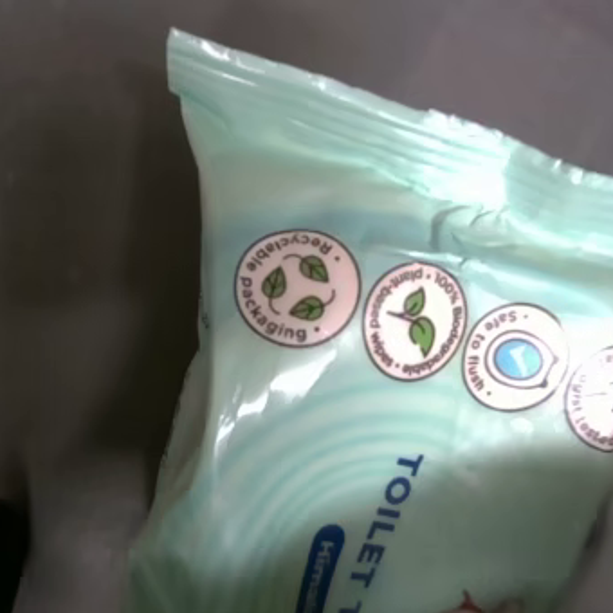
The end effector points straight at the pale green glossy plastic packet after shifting 2.2cm to the right and 4.2cm up.
